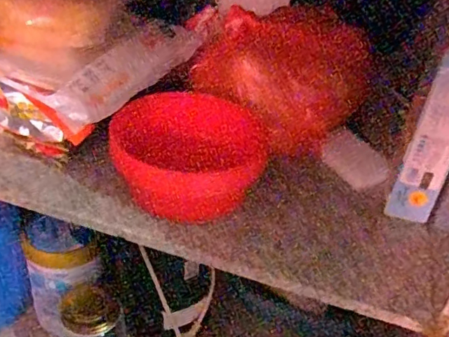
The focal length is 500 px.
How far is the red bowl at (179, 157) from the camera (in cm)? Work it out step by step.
Edge pixels: (108, 152), (270, 152)
True span ~ 19.0 cm
Span in pixels = 270 - 108 = 162 px
Distance from the camera = focal length * true span / span in pixels = 500 * 19.0 / 162 = 58.6 cm
